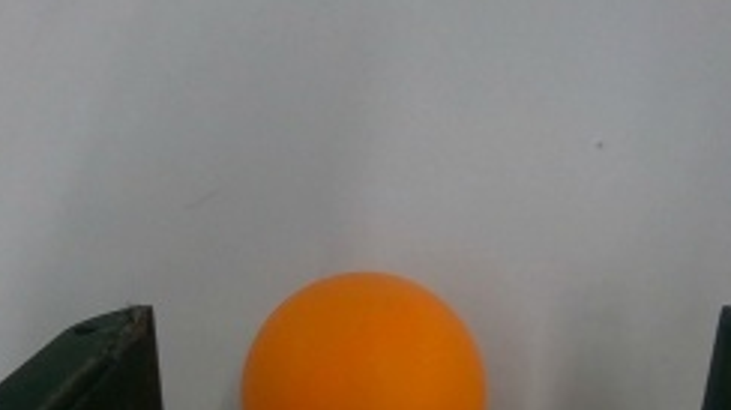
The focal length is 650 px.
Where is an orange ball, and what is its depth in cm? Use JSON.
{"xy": [364, 375], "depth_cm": 9.8}
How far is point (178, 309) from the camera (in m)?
0.150
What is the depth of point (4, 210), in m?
0.165
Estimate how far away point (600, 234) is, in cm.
14.0
